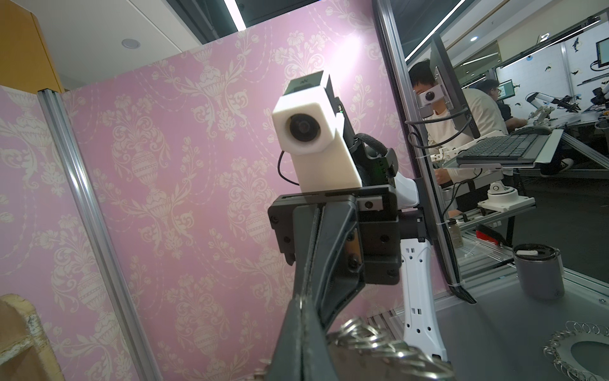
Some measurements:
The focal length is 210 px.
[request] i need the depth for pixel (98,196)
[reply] 664 millimeters
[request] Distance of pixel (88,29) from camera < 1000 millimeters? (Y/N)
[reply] N
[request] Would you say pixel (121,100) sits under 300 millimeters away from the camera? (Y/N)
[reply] N
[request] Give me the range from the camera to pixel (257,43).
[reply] 635 millimeters
